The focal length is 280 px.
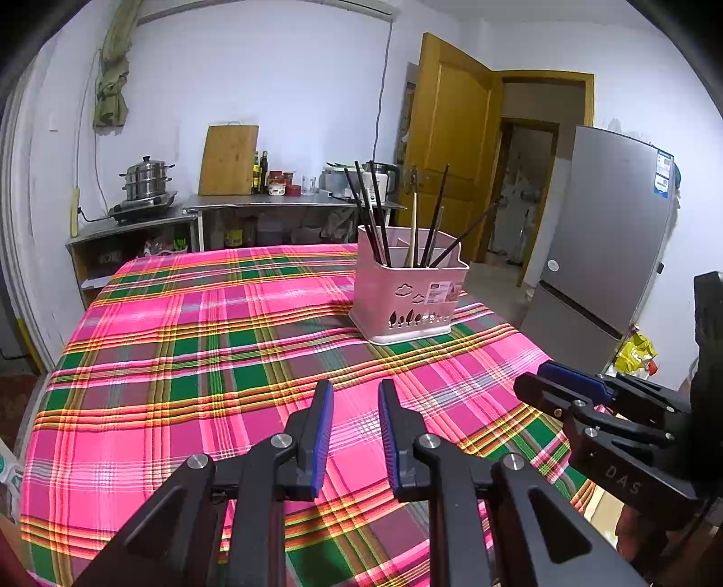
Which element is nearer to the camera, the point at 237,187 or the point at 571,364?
the point at 571,364

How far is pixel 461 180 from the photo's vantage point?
169.4 centimetres

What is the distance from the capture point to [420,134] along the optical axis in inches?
54.78

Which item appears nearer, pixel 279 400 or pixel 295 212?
pixel 279 400

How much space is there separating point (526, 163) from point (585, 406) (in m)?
3.950

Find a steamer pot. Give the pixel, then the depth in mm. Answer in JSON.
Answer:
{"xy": [145, 179], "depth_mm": 921}

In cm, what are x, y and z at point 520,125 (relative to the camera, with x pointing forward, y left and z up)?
(233.9, -196.5, 231.3)

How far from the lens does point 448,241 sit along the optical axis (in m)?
0.414

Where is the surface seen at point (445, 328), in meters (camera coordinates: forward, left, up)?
(0.421, -0.136, -0.020)

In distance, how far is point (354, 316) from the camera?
0.424m

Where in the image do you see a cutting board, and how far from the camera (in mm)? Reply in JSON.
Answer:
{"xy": [228, 160], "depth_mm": 1300}

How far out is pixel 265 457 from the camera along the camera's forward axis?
66mm

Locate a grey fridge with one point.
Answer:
(601, 235)

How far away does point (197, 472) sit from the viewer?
56 millimetres

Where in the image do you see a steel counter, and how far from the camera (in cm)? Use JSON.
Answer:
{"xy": [271, 201], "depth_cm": 123.6}

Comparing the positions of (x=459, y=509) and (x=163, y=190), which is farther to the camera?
(x=163, y=190)

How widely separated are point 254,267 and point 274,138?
4.322 feet

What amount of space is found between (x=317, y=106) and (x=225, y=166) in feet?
2.256

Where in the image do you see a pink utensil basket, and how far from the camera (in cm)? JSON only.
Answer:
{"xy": [407, 294], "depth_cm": 35.4}

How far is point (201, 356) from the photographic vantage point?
30.2 cm

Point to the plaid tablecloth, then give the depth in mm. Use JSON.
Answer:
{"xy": [204, 361], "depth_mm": 294}

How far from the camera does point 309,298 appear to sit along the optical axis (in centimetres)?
45.8

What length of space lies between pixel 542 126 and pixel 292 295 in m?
3.420
